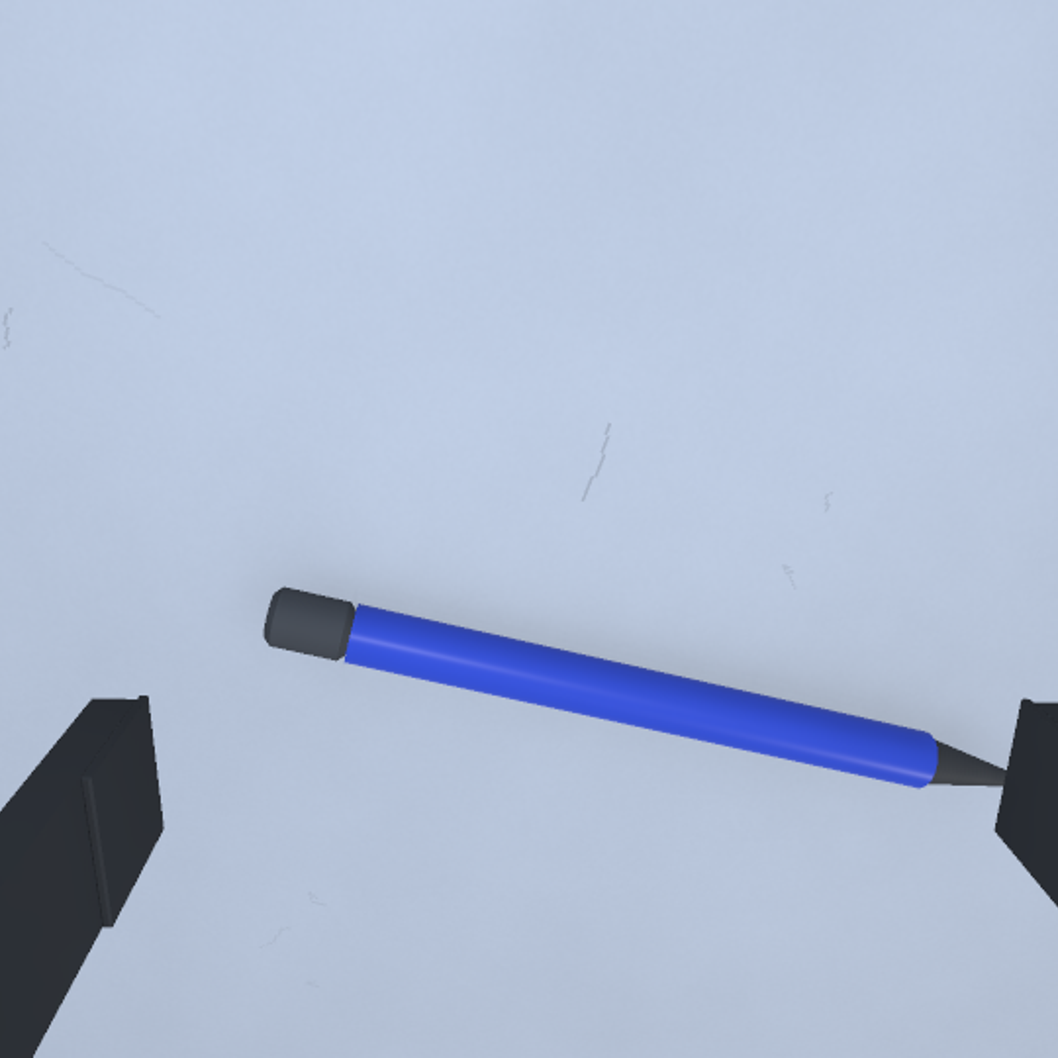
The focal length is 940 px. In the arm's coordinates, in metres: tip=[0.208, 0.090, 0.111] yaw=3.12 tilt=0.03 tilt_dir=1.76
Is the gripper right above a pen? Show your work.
Pen: at (616, 692)
Going straight down, the gripper lands at: (571, 695)
Gap right in the image ≈ 0.005 m
Gap up in the image ≈ 0.005 m
Image right, in the arm's axes = (cos(yaw), sin(yaw)) = (cos(3.12), sin(3.12)) = (-1.000, 0.022)
Image up, in the arm's axes = (-sin(yaw), cos(yaw)) = (-0.022, -1.000)
Move = gap right × image right + gap up × image up = 0.005 × (-1.000, 0.022) + 0.005 × (-0.022, -1.000) = (-0.005, -0.005) m
Target = tip + move = (0.208, 0.090) + (-0.005, -0.005) = (0.203, 0.085) m
Length of the move = √((-0.005)² + (-0.005)²) = 0.007 m
Lined up (within 0.02 m)? 0.007 < 0.02, so yes
